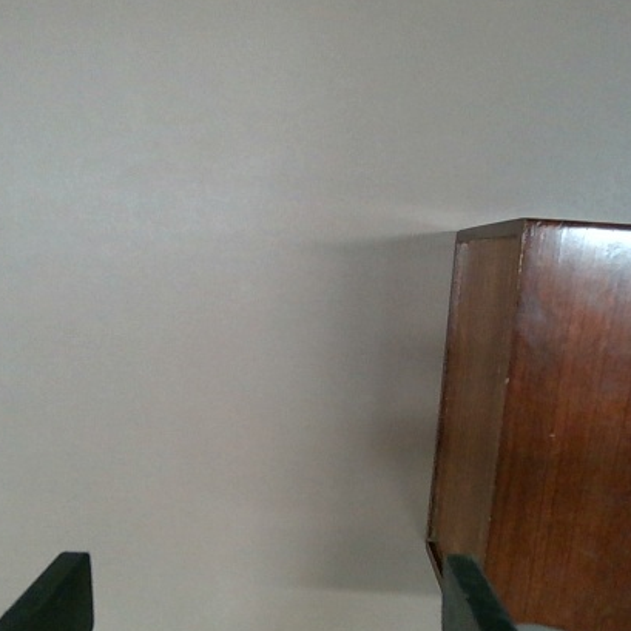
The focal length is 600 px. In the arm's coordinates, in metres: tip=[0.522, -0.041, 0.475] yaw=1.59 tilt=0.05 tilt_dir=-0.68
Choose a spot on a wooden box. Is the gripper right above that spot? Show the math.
Wooden box: at (613, 475)
Going straight down, the gripper lands at: (310, 360)
Gap right in the picture ≈ 0.226 m
Gap up in the picture ≈ -0.062 m
Picture right, in the arm's axes = (cos(yaw), sin(yaw)) = (cos(1.59), sin(1.59)) = (-0.019, 1.000)
Picture up, in the arm's axes = (-sin(yaw), cos(yaw)) = (-1.000, -0.019)
Move = gap right × picture right + gap up × picture up = 0.226 × (-0.019, 1.000) + (-0.062) × (-1.000, -0.019) = (0.058, 0.227) m
Goal = tip + move = (0.522, -0.041) + (0.058, 0.227) = (0.580, 0.186) m
Length of the move = √(0.058² + 0.227²) = 0.234 m
Lined up (within 0.02 m)? 0.234 ≥ 0.02, so no
